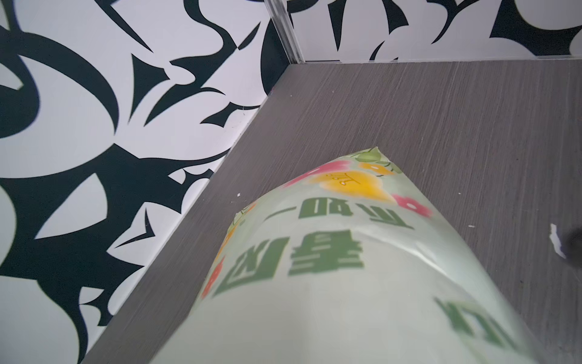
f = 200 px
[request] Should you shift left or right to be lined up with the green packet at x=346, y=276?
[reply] Going by the photo, right.
